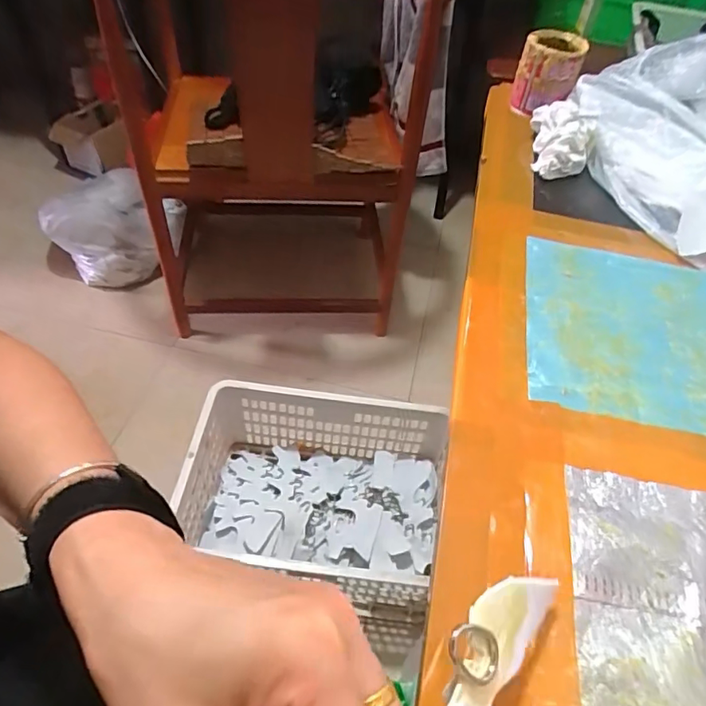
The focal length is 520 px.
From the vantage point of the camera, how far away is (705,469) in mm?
299

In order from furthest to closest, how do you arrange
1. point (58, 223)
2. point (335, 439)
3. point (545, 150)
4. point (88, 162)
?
point (88, 162), point (58, 223), point (335, 439), point (545, 150)

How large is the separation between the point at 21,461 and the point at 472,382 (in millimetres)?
247

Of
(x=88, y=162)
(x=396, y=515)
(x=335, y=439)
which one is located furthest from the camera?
(x=88, y=162)

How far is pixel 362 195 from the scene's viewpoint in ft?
3.397

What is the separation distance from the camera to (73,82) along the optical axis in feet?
5.641

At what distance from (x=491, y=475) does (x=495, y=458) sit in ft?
0.037

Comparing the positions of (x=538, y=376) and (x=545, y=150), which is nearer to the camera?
(x=538, y=376)

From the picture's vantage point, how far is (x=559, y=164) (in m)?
0.488

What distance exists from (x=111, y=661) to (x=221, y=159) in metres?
0.895

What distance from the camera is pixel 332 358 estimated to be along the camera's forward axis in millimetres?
1275

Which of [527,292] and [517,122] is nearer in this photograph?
[527,292]

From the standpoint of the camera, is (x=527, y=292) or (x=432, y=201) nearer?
(x=527, y=292)

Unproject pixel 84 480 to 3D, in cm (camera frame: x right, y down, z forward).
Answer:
(-11.2, 5.3, 21.6)

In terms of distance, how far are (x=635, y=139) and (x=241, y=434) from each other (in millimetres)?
818

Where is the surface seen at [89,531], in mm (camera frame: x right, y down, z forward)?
(-100, 68, 196)

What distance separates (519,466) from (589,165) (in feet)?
1.150

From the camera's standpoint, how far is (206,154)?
0.916 m

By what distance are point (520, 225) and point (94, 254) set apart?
115.5 cm

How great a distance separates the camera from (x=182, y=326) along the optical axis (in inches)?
48.80

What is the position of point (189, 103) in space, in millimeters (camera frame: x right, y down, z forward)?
(-341, -519, 1075)

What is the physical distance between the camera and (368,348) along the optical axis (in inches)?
50.83

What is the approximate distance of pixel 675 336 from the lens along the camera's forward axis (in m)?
0.366
